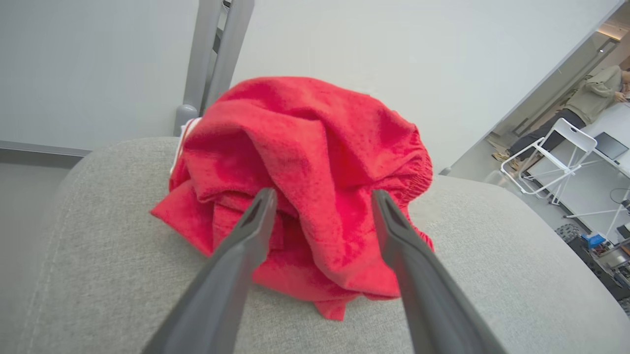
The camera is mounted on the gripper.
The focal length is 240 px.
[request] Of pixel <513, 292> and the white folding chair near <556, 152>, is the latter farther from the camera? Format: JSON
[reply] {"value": true}
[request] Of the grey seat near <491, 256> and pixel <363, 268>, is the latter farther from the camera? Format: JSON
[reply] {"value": false}
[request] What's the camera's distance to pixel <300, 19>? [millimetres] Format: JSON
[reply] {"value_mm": 453}
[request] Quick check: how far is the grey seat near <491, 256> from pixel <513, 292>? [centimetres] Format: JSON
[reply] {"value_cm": 6.0}
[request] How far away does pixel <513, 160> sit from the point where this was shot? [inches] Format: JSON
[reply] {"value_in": 106.7}
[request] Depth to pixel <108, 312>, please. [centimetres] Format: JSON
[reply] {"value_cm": 14.7}
